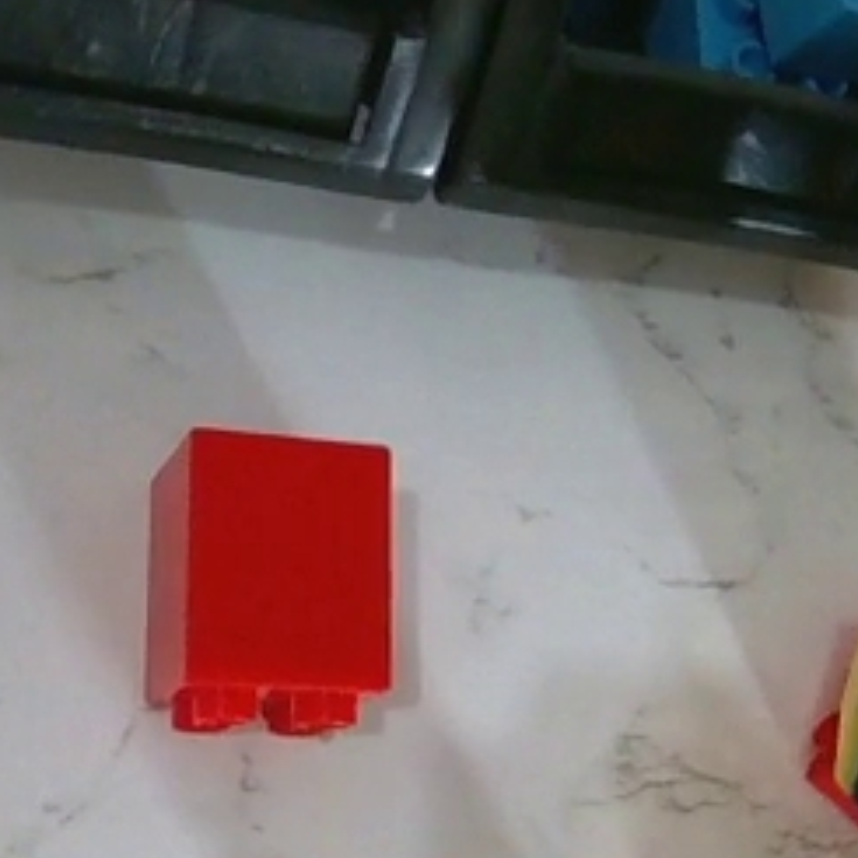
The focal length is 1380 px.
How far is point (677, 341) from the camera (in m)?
0.269
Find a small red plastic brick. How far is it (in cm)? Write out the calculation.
Pixel: (274, 572)
Edges: (150, 578), (398, 585)
Size in pixels = sqrt((398 - 150)**2 + (585 - 578)**2) = 248 px
Actual size ~ 3.9 cm
Depth = focal length * actual size / size in pixels = 1380 * 3.9 / 248 = 21.7 cm
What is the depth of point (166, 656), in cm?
21.1
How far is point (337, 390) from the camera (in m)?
0.245
